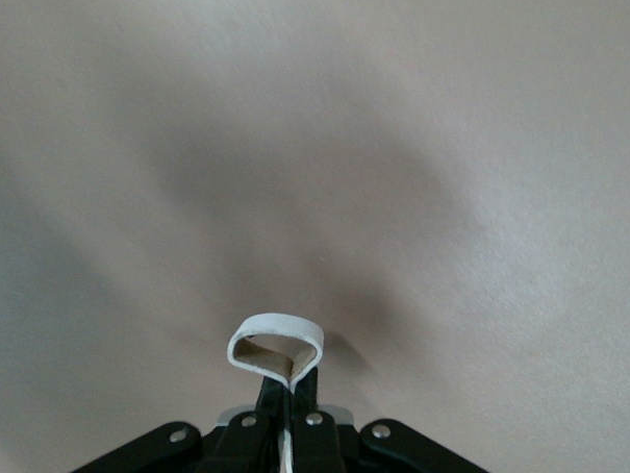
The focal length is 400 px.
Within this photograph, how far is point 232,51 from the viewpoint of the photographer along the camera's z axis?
0.17 metres

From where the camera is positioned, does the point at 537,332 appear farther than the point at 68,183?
No

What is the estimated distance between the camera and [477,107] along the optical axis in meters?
0.15

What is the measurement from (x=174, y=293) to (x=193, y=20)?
0.392ft

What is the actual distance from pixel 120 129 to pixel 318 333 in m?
0.13

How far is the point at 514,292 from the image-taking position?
0.16 meters

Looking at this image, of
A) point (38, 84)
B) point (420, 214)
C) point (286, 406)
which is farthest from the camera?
point (38, 84)

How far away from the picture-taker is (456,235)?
6.28 inches

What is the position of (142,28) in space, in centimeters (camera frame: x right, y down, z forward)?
(-7.5, -9.1, 17.6)

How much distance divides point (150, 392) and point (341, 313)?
0.10m

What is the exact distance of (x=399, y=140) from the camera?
16.0 cm

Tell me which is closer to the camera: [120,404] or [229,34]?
[229,34]

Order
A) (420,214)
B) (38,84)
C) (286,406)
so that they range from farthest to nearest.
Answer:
(38,84)
(420,214)
(286,406)

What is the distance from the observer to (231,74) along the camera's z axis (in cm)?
17.0

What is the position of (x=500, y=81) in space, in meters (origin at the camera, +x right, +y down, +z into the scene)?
(0.070, -0.058, 0.151)

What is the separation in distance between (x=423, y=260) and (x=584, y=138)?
0.07 metres

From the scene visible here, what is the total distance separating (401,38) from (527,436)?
0.17 metres

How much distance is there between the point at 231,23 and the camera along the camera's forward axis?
0.552ft

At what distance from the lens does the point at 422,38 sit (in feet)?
0.51

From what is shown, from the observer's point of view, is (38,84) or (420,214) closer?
(420,214)

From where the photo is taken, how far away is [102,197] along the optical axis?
0.19 metres

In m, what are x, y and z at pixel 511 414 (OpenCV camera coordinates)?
(0.080, 0.073, 0.162)

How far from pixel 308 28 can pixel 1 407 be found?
24.1cm
